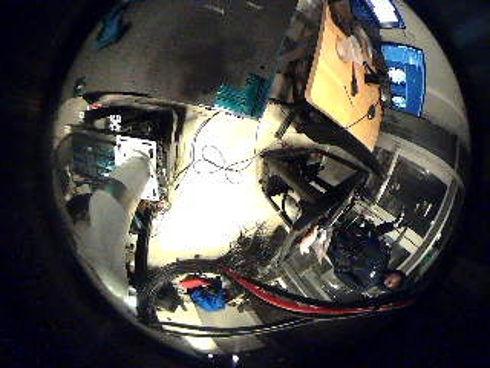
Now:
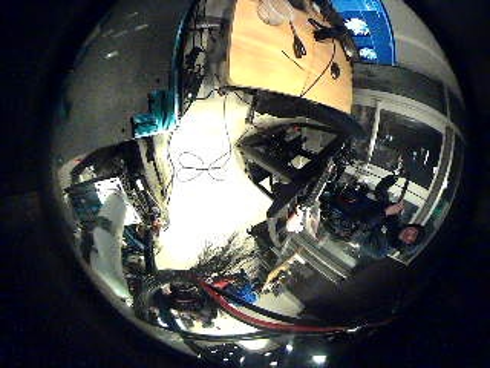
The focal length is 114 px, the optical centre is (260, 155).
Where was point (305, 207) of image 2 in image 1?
[322, 229]
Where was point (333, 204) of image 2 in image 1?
[341, 234]
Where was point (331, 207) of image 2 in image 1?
[338, 236]
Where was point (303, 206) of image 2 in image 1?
[321, 227]
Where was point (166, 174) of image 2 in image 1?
[184, 159]
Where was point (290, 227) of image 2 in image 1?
[302, 245]
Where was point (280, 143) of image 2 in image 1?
[301, 165]
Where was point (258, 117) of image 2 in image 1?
[288, 134]
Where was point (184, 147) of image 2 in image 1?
[211, 141]
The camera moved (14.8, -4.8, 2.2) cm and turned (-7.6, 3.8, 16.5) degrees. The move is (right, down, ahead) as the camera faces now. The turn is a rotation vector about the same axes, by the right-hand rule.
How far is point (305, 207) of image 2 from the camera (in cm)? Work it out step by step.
Same point in image 1: (322, 229)
Lens distortion: too large to triangulate
Estimated depth: about 52.8 cm
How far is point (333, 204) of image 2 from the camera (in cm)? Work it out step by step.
Same point in image 1: (341, 234)
Lens distortion: too large to triangulate
Estimated depth: about 73.8 cm
